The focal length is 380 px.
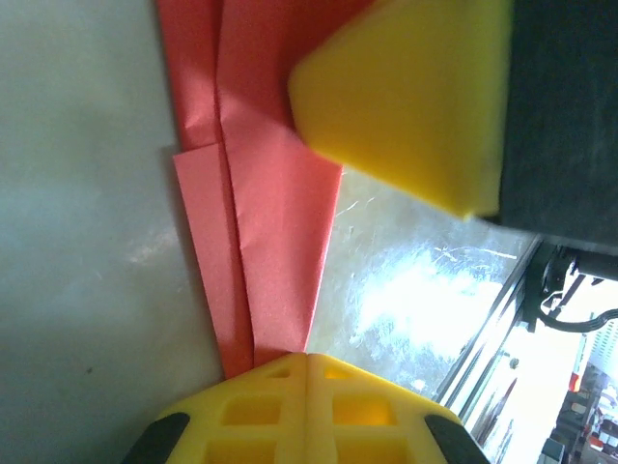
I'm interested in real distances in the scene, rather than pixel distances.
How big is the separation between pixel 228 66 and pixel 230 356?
54 mm

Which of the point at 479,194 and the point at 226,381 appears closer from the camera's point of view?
the point at 479,194

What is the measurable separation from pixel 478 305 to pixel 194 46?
189 mm

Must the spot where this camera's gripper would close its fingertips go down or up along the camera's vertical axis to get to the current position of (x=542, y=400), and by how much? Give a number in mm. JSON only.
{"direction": "down", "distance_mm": 179}

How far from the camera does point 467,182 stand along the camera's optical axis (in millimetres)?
53

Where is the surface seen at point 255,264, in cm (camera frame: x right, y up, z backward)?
(-0.9, -0.6, -7.5)

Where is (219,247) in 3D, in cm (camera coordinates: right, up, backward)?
(-1.5, -0.2, -6.9)

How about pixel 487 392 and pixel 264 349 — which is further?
pixel 487 392

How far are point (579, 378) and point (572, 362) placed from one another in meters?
0.061

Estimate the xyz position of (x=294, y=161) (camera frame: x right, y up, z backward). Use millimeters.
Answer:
(-2, 15, -76)

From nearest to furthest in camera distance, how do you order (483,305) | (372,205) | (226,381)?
(226,381)
(372,205)
(483,305)

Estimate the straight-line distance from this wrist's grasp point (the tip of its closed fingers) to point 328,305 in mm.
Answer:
18

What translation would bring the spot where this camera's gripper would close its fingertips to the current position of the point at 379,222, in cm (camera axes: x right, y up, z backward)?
(2.1, 3.8, -1.5)

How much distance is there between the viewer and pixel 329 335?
0.104 m

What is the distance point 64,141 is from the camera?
0.161 feet

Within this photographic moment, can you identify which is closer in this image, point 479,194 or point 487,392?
point 479,194

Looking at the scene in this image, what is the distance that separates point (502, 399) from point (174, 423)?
0.302m

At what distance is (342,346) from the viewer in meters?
0.110

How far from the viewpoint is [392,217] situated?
0.372 ft

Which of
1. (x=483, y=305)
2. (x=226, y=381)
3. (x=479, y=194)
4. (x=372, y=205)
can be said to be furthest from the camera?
(x=483, y=305)

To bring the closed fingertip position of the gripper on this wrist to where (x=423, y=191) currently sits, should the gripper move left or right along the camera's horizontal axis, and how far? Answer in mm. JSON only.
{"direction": "right", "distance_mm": 18}

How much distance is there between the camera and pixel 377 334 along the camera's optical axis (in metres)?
0.124

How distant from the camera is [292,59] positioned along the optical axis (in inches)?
2.75

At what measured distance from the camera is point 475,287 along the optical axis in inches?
7.37

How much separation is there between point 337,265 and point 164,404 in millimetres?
51

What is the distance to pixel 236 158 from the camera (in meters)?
0.067
